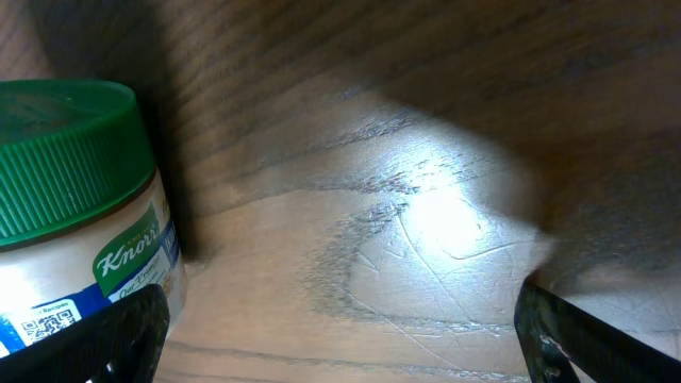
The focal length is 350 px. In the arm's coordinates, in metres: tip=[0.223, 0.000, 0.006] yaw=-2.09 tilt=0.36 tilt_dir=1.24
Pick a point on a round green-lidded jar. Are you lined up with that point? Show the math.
Round green-lidded jar: pixel (88, 240)
Spot straight below the gripper: (360, 267)
Offset right in the picture: about -0.058 m
Offset up in the picture: about 0.025 m
Picture right, in the arm's axes = (cos(yaw), sin(yaw)) = (cos(-2.09), sin(-2.09)) = (-0.496, -0.868)
Picture up, in the arm's axes = (-sin(yaw), cos(yaw)) = (0.868, -0.496)
Move = offset right * picture right + offset up * picture up = -0.058 * (-0.496, -0.868) + 0.025 * (0.868, -0.496) = (0.050, 0.038) m
Goal = tip + move = (0.223, 0.000) + (0.050, 0.038) = (0.273, 0.038) m
Length of the move = sqrt(0.050^2 + 0.038^2) = 0.063 m
Lined up (within 0.02 m)? 0.063 >= 0.02, so no
